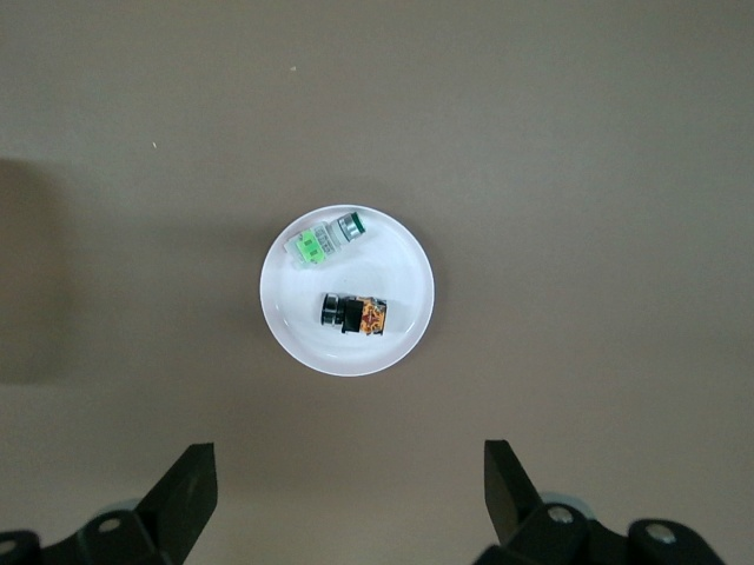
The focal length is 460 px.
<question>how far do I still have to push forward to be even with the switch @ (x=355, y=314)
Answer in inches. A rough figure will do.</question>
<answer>About 12 in.</answer>
